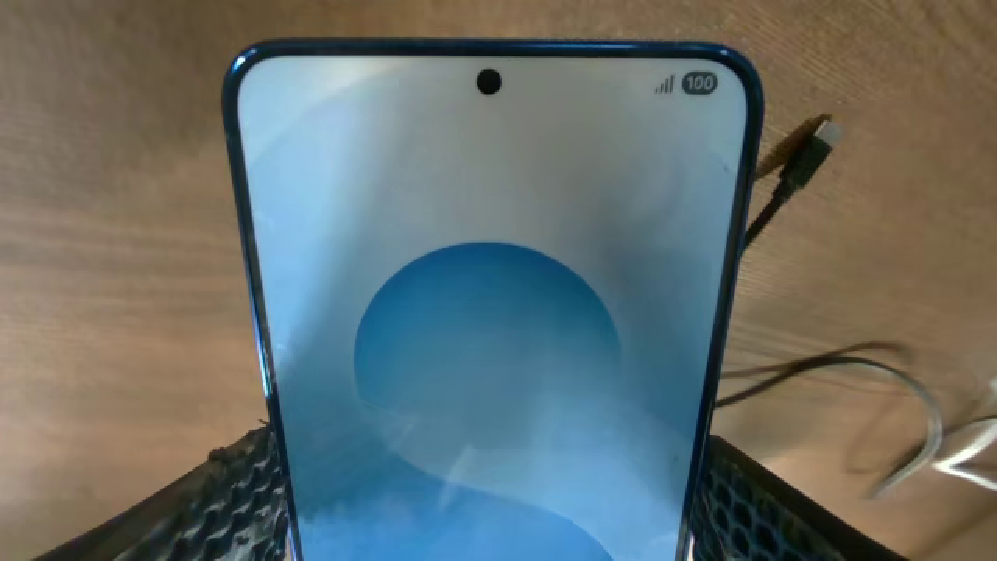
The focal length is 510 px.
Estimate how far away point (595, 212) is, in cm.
7.5
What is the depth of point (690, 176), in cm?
7.3
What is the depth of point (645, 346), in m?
0.08
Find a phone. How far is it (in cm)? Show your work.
Location: (493, 186)
Edge pixels: (253, 300), (731, 300)
Size in pixels = 731 − 253 = 478 px
True size ≈ 7.5 cm
Distance from the camera = focal length × true size ÷ size in pixels = 510 × 7.5 ÷ 478 = 8.0 cm
